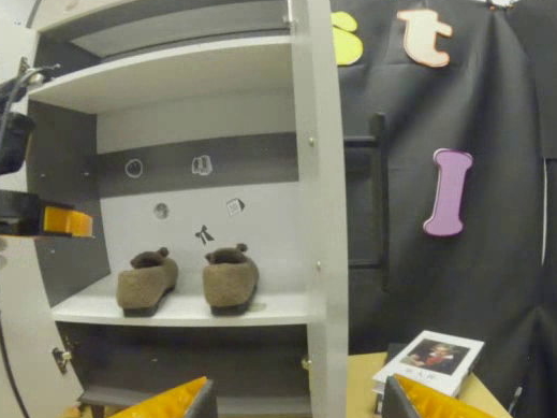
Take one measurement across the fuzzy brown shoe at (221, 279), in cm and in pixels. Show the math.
True size ≈ 8.6 cm
Edge pixels: (203, 279), (257, 279)
Size in pixels = 257 − 203 = 54 px
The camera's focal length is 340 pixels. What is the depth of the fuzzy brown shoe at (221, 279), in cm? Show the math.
Depth = focal length × true size / size in pixels = 340 × 8.6 / 54 = 54.1 cm
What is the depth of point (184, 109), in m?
0.705
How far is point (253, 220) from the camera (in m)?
0.772
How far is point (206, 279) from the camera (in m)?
0.508
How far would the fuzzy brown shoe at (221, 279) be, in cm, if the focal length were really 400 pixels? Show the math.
Depth = focal length × true size / size in pixels = 400 × 8.6 / 54 = 63.7 cm
